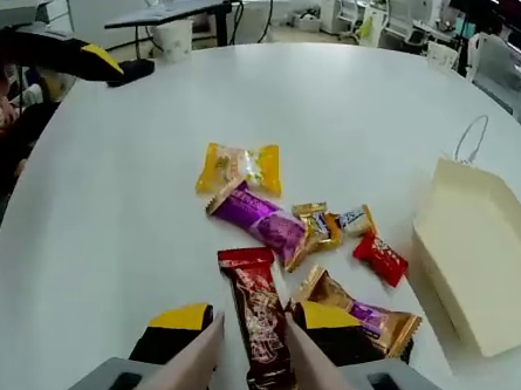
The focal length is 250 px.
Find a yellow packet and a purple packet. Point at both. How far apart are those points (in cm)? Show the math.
Yellow packet: at (228, 163), depth: about 21.2 cm
Purple packet: at (256, 216), depth: about 17.5 cm
Offset across the image: about 4.8 cm
Depth offset = 21.2 - 17.5 = 3.7 cm
Distance = sqrt(offset across the image^2 + depth offset^2) = sqrt(4.8^2 + 3.7^2) = 6.1 cm
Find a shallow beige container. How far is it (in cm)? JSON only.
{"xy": [457, 239], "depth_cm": 17.0}
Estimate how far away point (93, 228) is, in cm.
18.3
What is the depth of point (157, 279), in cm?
15.8
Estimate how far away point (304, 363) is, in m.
0.064
